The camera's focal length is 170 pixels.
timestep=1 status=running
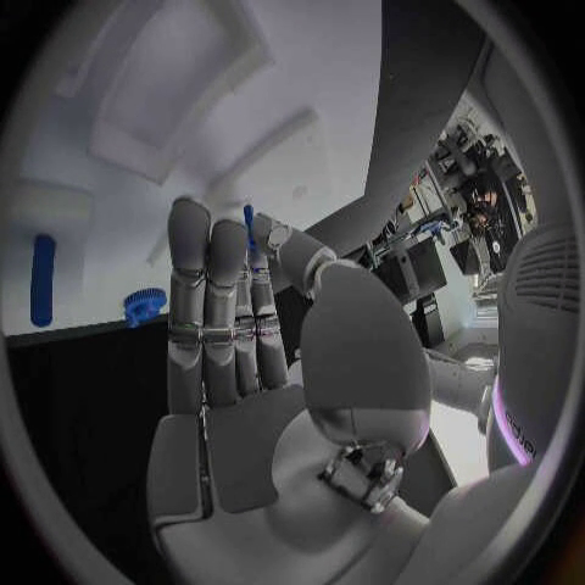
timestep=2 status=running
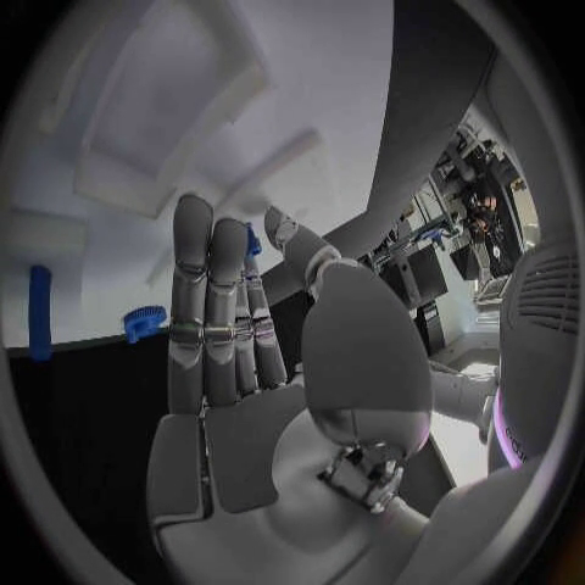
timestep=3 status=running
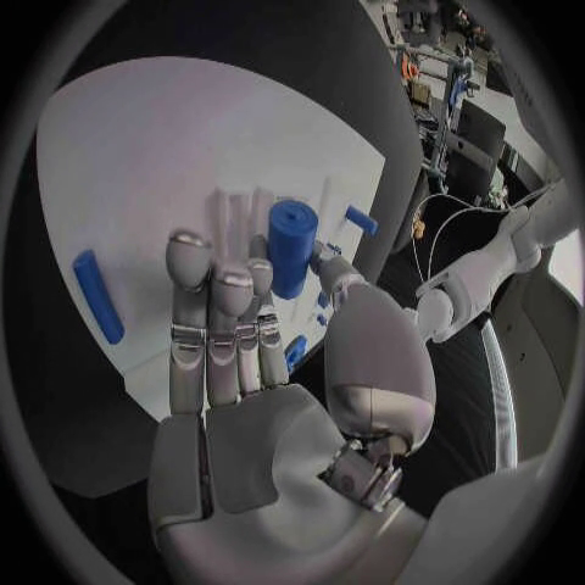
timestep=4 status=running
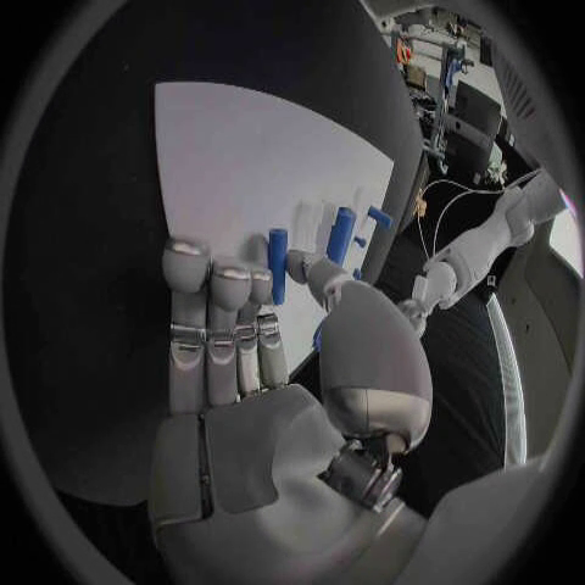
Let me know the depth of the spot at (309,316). The spot at (309,316) appears at a camera distance of 11.0 inches.
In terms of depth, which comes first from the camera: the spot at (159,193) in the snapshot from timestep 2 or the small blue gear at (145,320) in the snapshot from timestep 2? The spot at (159,193) in the snapshot from timestep 2 and the small blue gear at (145,320) in the snapshot from timestep 2 differ in depth, and the closer of them is the spot at (159,193) in the snapshot from timestep 2.
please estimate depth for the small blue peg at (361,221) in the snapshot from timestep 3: The camera depth at the small blue peg at (361,221) in the snapshot from timestep 3 is 7.3 inches.
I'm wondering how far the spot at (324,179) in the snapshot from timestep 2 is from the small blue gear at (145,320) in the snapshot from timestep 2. A straight line from the small blue gear at (145,320) in the snapshot from timestep 2 to the spot at (324,179) in the snapshot from timestep 2 would be 9.4 inches long.
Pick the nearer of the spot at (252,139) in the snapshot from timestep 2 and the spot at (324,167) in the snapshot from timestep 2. Weighing the spot at (252,139) in the snapshot from timestep 2 against the spot at (324,167) in the snapshot from timestep 2 for camera distance, the nearer is the spot at (252,139) in the snapshot from timestep 2.
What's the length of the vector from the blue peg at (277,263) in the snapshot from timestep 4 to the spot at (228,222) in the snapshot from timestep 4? The vector from the blue peg at (277,263) in the snapshot from timestep 4 to the spot at (228,222) in the snapshot from timestep 4 has a length of 1.9 inches.
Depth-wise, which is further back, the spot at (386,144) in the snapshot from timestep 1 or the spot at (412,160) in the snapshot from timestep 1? Looking at the spot at (386,144) in the snapshot from timestep 1 and the spot at (412,160) in the snapshot from timestep 1, the one further back is the spot at (412,160) in the snapshot from timestep 1.
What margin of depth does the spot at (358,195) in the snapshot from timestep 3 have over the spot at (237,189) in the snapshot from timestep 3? The range offset of the spot at (358,195) in the snapshot from timestep 3 beyond the spot at (237,189) in the snapshot from timestep 3 is 4.2 inches.
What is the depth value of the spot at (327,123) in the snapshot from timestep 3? The spot at (327,123) in the snapshot from timestep 3 appears at a camera distance of 4.7 inches.
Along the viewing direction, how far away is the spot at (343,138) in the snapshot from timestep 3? Relative to the camera, the spot at (343,138) in the snapshot from timestep 3 sits at a depth of 5.5 inches.
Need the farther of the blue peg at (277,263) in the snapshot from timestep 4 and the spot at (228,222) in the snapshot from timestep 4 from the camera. Between the blue peg at (277,263) in the snapshot from timestep 4 and the spot at (228,222) in the snapshot from timestep 4, the object deeper in the scene is the blue peg at (277,263) in the snapshot from timestep 4.
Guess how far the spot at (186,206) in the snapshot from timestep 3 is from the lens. The estimated depth of the spot at (186,206) in the snapshot from timestep 3 from the camera is 3.4 inches.
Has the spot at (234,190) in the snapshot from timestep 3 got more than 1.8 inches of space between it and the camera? yes
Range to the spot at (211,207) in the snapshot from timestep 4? The camera sees the spot at (211,207) in the snapshot from timestep 4 at a depth of 3.6 inches.
